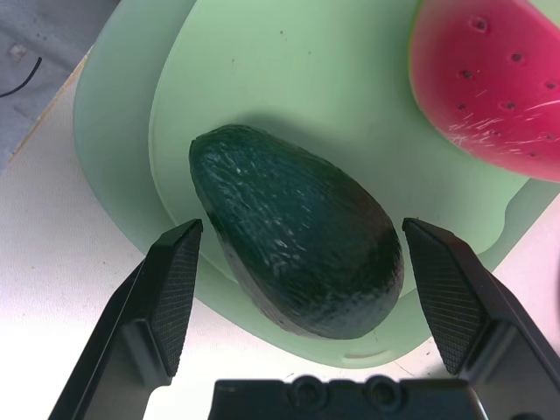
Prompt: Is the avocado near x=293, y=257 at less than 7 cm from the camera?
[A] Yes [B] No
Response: B

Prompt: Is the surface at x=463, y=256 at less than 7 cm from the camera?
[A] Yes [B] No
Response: B

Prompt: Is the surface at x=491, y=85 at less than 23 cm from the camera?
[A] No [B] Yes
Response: B

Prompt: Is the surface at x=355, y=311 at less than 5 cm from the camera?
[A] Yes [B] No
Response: B

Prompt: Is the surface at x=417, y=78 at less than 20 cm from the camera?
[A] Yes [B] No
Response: A

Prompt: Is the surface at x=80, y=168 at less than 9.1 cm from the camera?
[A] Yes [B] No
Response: B

